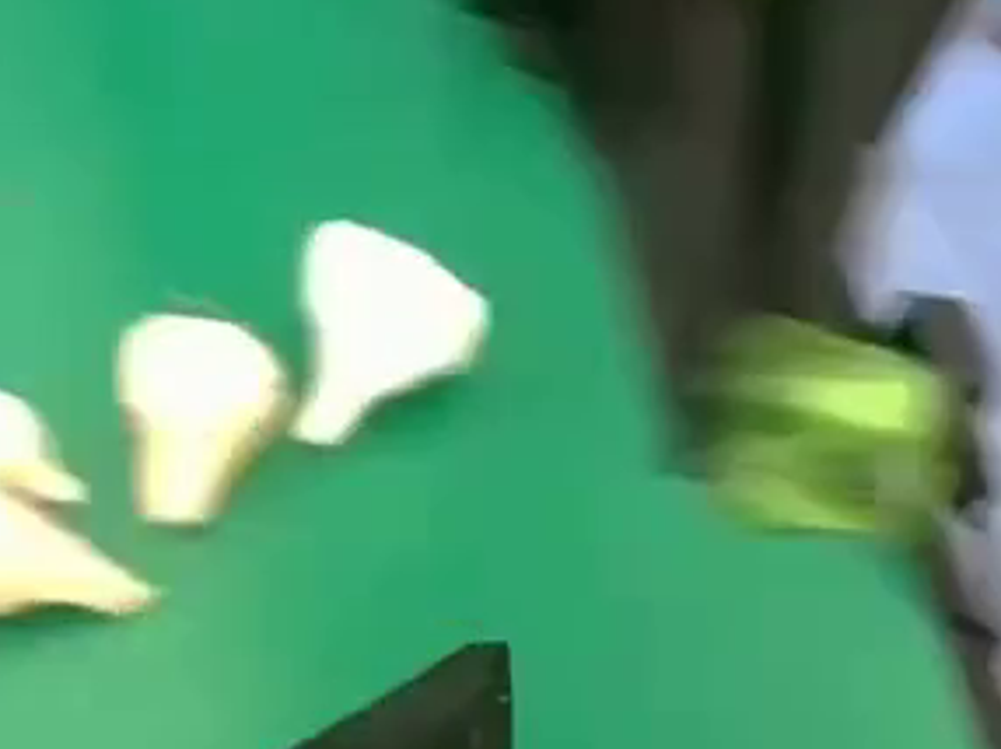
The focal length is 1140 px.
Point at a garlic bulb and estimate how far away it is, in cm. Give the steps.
Position in the image: (397, 320)
Opposite edges: (317, 331), (481, 339)
Size in pixels = sqrt((481 - 317)**2 + (339 - 331)**2) = 164 px
True size ~ 5.5 cm
Depth = focal length * true size / size in pixels = 1140 * 5.5 / 164 = 38.2 cm
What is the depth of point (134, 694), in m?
0.322
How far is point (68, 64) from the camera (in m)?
0.451
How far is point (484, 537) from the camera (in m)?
0.381
